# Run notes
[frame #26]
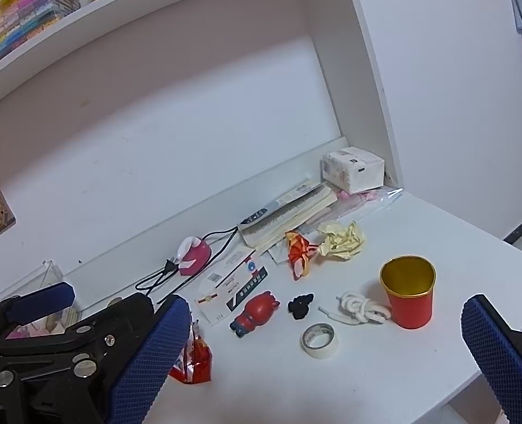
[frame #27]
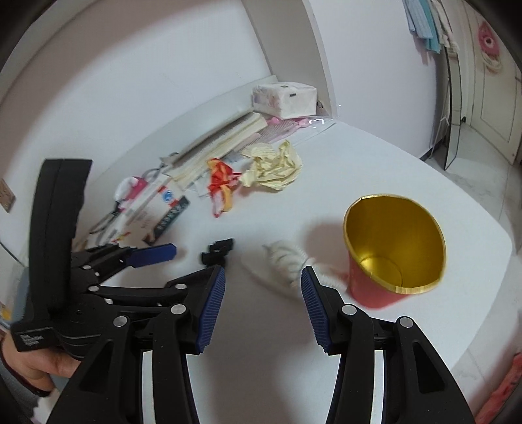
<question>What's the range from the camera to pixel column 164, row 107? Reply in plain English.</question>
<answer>Somewhere near 14.6 inches.</answer>
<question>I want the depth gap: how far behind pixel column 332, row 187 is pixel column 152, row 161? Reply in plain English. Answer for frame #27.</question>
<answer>6.7 inches, approximately.</answer>
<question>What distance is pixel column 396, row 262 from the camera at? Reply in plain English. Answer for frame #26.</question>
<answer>Pixel column 396, row 262 sits about 15.6 inches away.</answer>
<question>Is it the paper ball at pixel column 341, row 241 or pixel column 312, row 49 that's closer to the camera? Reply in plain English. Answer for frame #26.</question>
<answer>That would be the paper ball at pixel column 341, row 241.</answer>
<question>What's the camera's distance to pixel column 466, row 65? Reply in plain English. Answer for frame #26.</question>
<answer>Estimated at 32.9 inches.</answer>
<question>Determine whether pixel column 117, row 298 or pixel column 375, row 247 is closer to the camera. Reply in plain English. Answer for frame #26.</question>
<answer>Pixel column 375, row 247.</answer>
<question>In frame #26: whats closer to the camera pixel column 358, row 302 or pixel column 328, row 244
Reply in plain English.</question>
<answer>That's pixel column 358, row 302.</answer>
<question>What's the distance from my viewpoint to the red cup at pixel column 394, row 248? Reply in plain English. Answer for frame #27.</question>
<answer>5.2 inches from the camera.</answer>
